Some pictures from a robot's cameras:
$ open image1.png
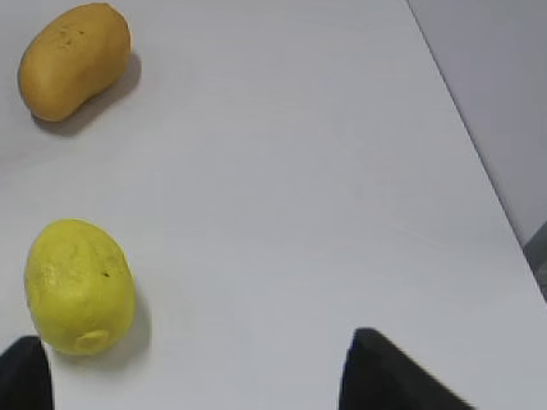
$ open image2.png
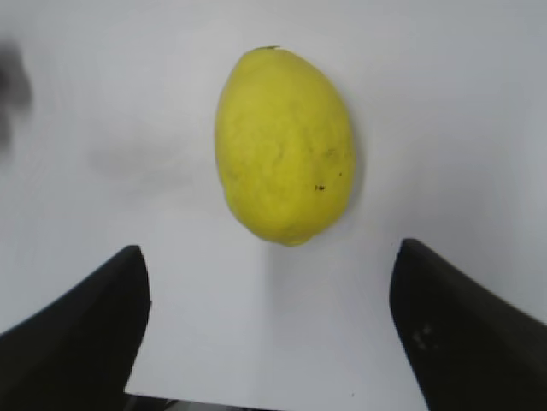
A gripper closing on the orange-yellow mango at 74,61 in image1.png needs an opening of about 6 centimeters.
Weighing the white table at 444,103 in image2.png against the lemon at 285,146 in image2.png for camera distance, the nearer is the lemon.
